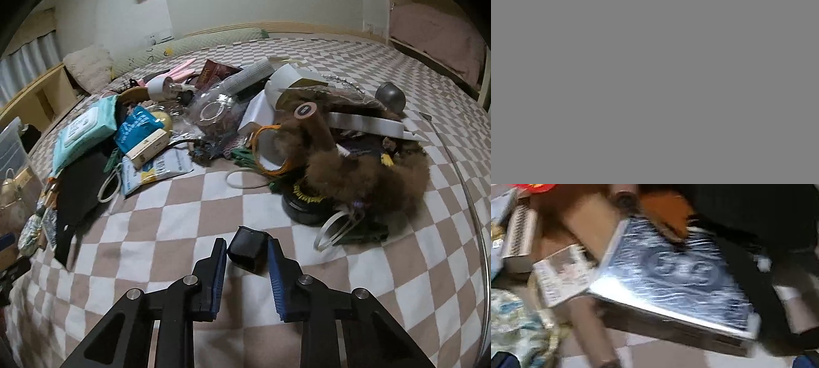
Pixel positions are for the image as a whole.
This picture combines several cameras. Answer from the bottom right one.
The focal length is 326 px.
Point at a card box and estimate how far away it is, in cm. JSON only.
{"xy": [678, 285], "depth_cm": 16.8}
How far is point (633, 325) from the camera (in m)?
0.179
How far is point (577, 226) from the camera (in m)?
0.213
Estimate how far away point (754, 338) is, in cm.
16.4
